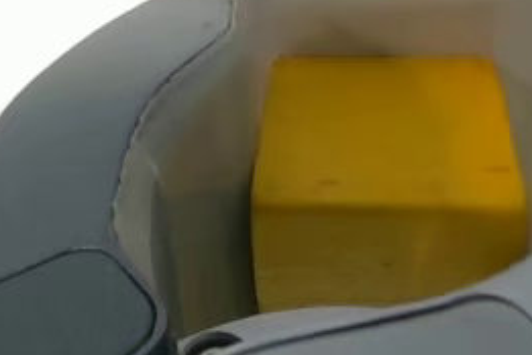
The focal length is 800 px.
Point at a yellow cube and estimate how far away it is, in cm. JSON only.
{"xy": [388, 178], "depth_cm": 11.6}
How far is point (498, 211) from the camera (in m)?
0.111
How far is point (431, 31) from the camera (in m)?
0.141
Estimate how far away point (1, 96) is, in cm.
16.1
